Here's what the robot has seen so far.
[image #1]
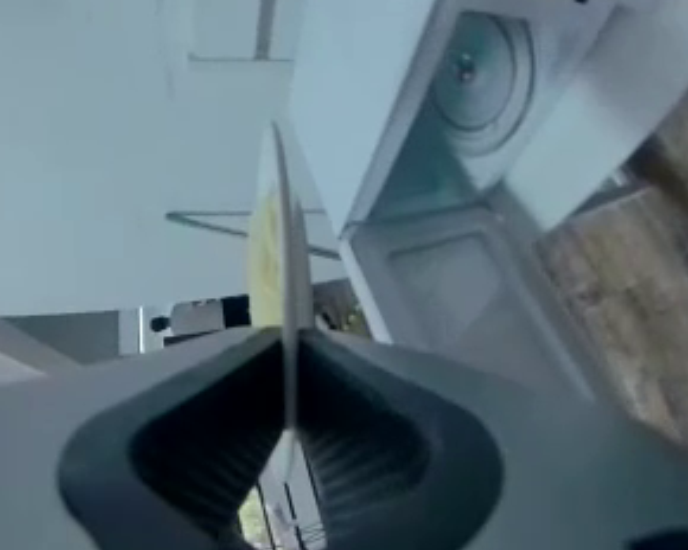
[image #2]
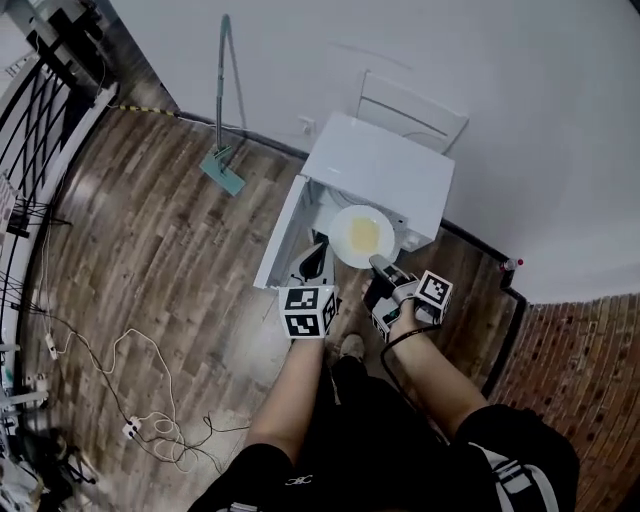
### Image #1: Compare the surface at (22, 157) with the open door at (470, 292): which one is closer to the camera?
the open door at (470, 292)

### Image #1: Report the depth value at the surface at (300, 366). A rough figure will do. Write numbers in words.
one hundred twelve millimetres

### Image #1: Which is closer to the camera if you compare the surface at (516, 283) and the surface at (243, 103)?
the surface at (516, 283)

